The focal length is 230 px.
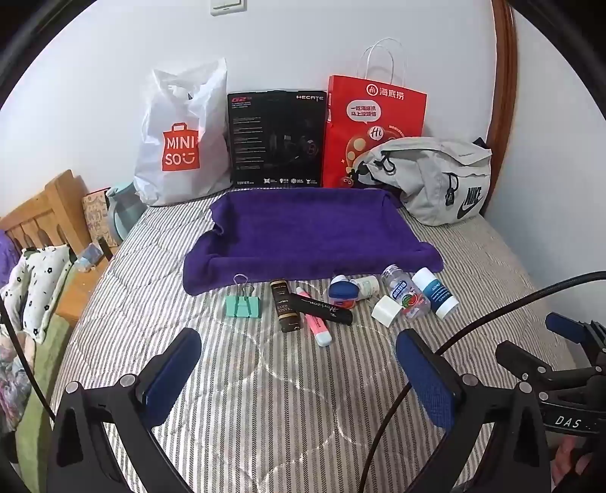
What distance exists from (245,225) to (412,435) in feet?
1.34

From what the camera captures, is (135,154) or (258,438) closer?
(258,438)

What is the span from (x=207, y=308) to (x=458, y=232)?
20.45 inches

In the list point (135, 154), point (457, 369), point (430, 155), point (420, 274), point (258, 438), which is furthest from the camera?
point (135, 154)

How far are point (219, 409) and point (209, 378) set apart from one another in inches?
1.47

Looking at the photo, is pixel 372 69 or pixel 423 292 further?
pixel 372 69

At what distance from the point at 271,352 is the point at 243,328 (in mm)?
48

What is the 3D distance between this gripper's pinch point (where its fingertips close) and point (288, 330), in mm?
143

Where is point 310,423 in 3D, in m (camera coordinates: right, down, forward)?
(0.011, 0.156, 0.187)

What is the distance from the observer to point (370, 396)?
0.21m

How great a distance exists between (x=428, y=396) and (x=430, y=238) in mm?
412

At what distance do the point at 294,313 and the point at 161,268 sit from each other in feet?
0.78

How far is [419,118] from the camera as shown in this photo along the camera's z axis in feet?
1.33

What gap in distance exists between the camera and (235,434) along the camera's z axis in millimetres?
176

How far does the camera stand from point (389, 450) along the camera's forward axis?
0.16m

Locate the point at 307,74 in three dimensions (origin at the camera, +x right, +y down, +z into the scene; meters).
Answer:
(0.019, -0.439, 0.412)

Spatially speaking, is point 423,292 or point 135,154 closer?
point 423,292

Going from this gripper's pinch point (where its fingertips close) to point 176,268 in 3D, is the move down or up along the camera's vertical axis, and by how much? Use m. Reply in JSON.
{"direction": "up", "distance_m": 0.026}

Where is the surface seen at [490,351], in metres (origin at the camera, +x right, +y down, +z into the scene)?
(0.270, 0.125, 0.227)

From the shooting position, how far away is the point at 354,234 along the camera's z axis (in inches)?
15.74

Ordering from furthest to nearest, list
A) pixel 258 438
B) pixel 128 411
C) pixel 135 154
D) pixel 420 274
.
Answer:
pixel 135 154, pixel 420 274, pixel 258 438, pixel 128 411

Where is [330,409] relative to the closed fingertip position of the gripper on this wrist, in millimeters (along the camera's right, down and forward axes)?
(31, 112, 67)

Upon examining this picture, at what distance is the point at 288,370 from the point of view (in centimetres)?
22.9

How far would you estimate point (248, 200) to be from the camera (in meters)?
0.45

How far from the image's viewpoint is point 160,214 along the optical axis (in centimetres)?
45.9

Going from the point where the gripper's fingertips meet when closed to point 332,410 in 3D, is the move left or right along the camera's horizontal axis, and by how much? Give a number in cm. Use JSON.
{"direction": "right", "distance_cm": 3.3}

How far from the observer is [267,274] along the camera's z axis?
314mm
